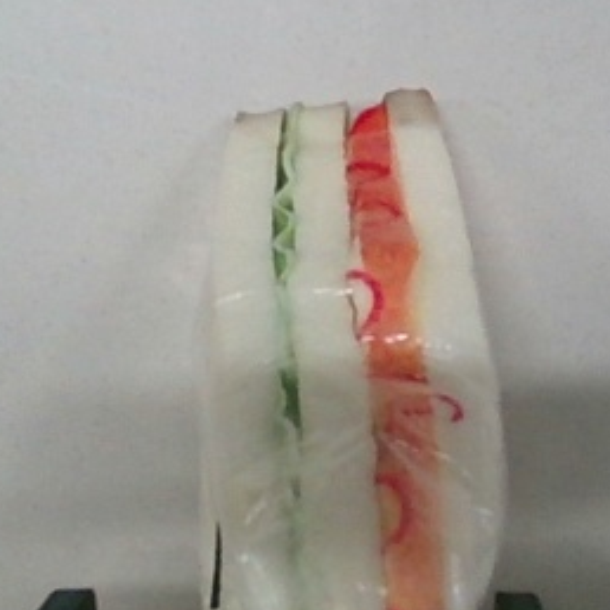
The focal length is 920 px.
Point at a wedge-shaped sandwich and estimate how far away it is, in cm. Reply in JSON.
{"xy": [351, 462], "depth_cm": 13.9}
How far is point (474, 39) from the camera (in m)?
0.214
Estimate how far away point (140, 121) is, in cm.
21.2
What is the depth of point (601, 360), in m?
0.225
